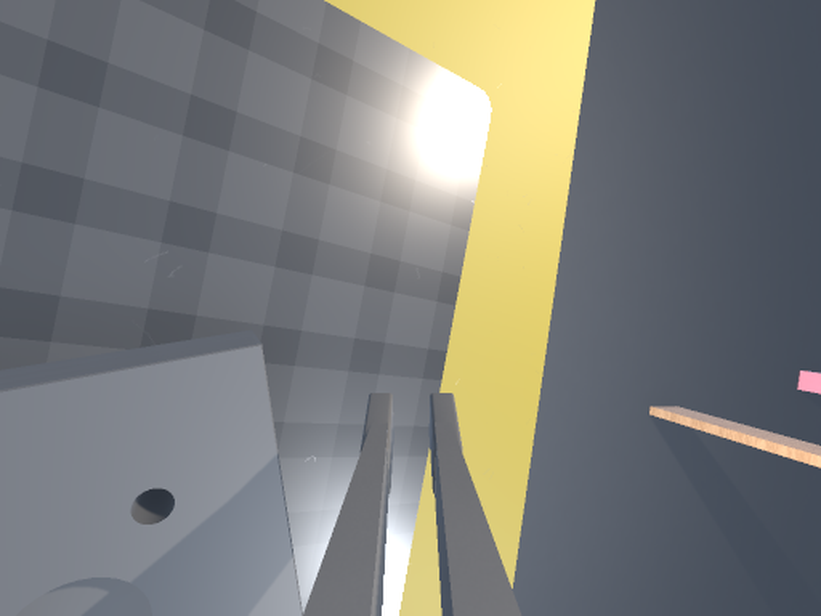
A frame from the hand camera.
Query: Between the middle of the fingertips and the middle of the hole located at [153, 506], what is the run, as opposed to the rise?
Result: 3 in
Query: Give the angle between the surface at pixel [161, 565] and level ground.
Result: 0°
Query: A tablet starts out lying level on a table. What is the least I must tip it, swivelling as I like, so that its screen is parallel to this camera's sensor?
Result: 28°
